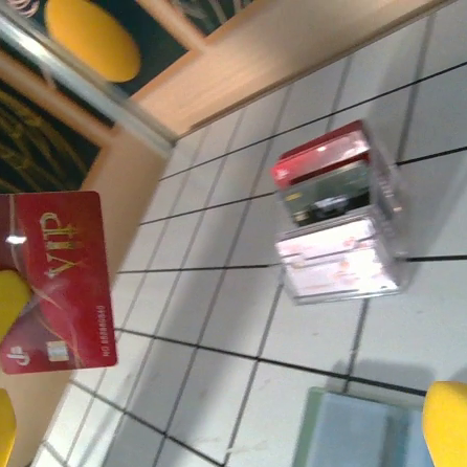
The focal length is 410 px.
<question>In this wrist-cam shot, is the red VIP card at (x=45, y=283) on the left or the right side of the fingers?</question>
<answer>Going by the photo, left.</answer>
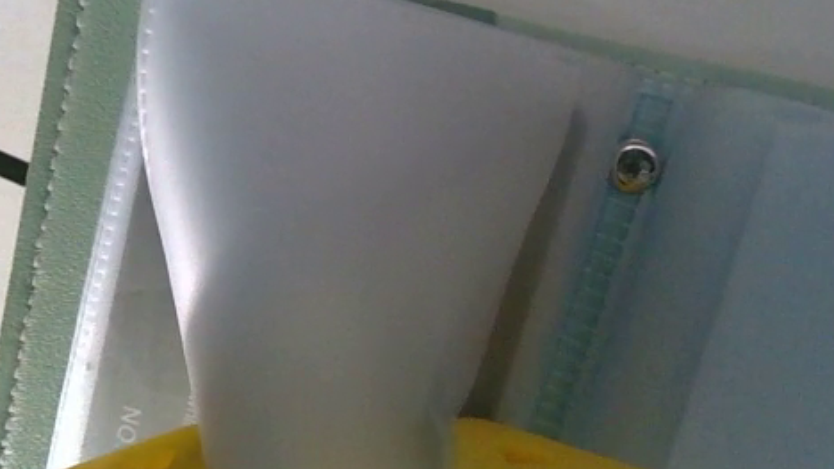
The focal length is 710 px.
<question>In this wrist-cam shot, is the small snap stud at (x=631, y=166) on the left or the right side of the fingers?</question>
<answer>Going by the photo, right.</answer>
